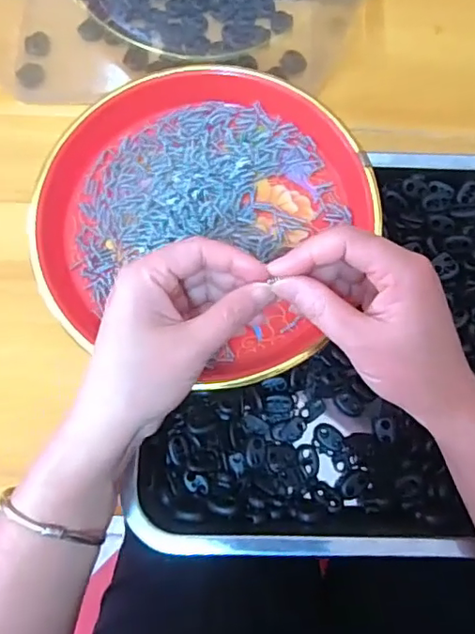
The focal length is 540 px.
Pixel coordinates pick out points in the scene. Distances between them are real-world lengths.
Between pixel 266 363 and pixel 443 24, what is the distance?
0.373 m

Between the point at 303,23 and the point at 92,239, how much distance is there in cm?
27.7

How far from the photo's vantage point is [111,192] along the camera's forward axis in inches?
14.99

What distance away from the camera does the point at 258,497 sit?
36.1 centimetres

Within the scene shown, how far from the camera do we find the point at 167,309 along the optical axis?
27.9 centimetres

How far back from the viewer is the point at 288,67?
0.450 m

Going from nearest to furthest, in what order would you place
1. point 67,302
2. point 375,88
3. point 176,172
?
point 67,302 → point 176,172 → point 375,88

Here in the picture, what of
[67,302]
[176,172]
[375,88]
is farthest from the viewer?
[375,88]

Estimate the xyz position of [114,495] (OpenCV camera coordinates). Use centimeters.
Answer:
(-6.3, 9.1, 29.1)

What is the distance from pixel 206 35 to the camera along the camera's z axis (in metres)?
0.461

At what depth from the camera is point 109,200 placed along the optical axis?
37.9 centimetres

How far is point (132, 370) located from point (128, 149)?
0.197 m

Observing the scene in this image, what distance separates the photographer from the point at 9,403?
409 millimetres

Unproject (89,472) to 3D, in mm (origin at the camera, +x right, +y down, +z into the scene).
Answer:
(-70, 73, 268)

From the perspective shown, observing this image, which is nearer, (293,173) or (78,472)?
(78,472)

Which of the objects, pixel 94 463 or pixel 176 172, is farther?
pixel 176 172

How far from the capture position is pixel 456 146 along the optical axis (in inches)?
16.87

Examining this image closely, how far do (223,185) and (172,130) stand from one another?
0.063m

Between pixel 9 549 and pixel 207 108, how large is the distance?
0.305m

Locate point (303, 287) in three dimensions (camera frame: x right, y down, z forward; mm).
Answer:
(34, -15, 279)

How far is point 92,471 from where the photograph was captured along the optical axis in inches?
10.55

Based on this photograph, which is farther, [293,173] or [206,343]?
[293,173]

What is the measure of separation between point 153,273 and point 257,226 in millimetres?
120
